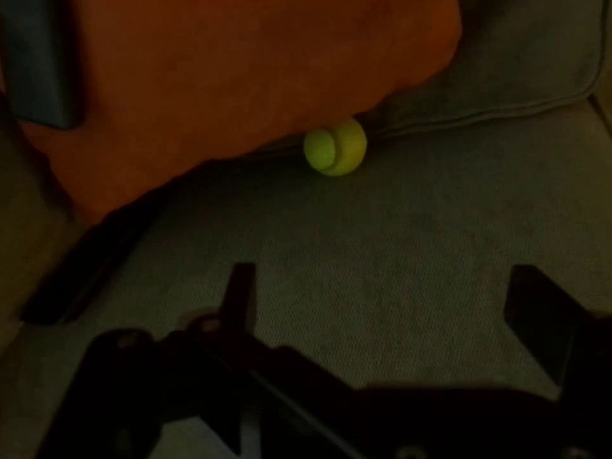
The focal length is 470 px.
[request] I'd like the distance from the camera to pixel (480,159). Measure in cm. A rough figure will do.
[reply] 44 centimetres
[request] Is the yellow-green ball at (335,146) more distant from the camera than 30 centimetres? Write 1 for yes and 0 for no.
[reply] 1
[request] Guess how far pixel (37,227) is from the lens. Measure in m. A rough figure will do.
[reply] 0.40 metres
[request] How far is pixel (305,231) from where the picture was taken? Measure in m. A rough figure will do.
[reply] 0.44 metres
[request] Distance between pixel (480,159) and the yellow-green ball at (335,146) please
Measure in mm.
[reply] 137 millimetres
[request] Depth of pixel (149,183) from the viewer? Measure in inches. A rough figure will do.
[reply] 14 inches
